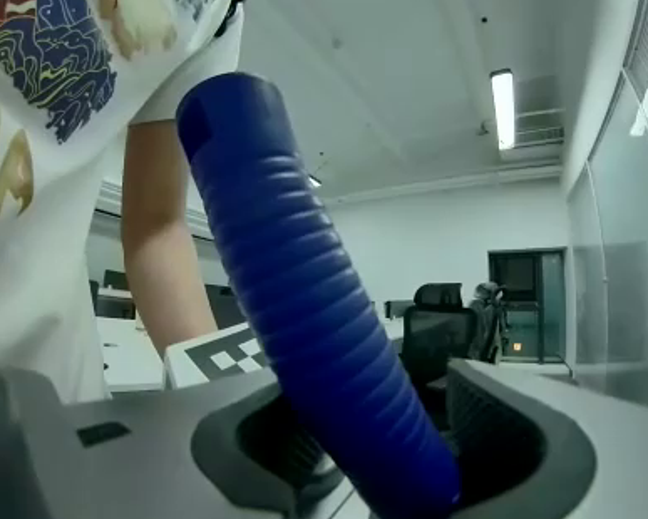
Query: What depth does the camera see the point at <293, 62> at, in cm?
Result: roughly 255.0 cm
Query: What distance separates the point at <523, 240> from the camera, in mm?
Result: roughly 2943 mm
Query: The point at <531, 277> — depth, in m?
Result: roughly 2.986 m
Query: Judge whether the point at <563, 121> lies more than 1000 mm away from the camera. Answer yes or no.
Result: yes
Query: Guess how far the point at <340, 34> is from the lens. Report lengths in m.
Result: roughly 2.121 m
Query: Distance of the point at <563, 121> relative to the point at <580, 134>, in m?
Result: roughly 0.723 m
